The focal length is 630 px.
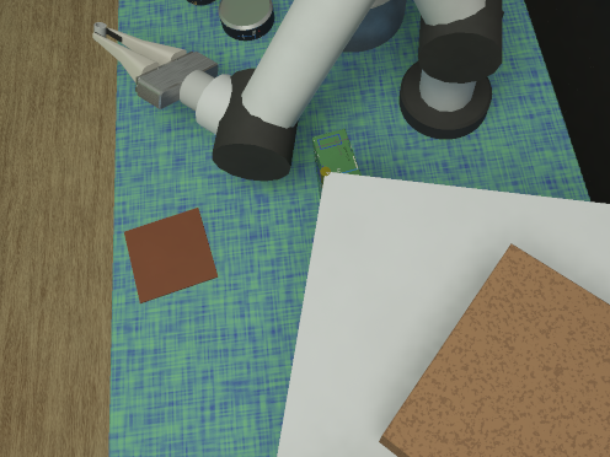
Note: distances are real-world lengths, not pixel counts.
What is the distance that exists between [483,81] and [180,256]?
48.6 centimetres

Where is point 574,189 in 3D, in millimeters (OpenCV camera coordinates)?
(364, -53, 845)

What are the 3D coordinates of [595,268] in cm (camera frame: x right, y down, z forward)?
(22.6, 3.1, 49.0)

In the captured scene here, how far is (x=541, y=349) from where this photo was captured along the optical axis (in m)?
0.405

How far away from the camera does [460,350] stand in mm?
409

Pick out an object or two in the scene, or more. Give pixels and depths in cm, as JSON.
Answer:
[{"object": "box", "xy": [531, 406], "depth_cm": 39.3}, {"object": "tile", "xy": [170, 254], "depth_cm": 85.1}, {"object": "can", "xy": [246, 14], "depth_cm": 95.4}]

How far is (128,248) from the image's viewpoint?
0.859 metres

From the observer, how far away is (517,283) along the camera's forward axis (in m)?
0.422

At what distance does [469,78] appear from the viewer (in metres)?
0.762

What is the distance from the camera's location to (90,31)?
2.147 m

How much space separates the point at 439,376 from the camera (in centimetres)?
40.4

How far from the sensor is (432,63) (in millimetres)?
744
